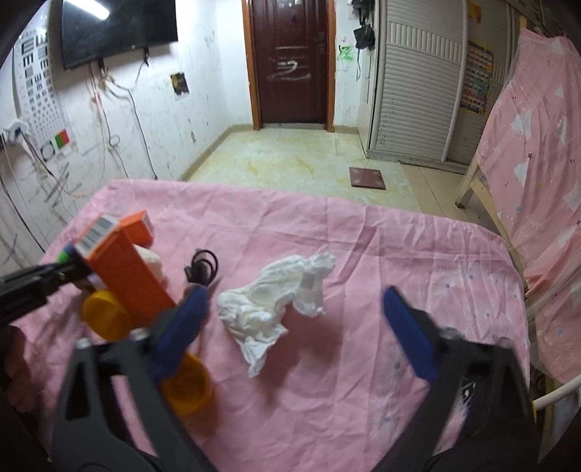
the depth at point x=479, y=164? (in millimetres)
approximately 1059 mm

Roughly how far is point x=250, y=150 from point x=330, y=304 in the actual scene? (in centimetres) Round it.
approximately 210 cm

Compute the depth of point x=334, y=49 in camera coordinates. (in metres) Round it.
approximately 1.64 m

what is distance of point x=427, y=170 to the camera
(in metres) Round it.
approximately 1.73 m

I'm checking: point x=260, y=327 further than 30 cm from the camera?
no

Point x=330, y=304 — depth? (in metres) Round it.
approximately 0.14 m

